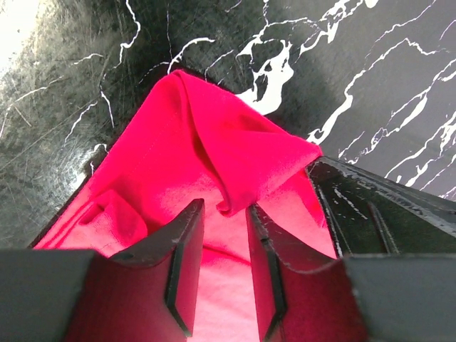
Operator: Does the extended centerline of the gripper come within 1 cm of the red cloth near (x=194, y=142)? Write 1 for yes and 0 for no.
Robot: 0
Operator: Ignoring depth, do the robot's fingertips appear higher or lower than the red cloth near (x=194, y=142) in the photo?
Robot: In the photo, the robot's fingertips appear lower than the red cloth near (x=194, y=142).
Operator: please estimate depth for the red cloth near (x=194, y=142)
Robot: It's about 13.9 cm away.
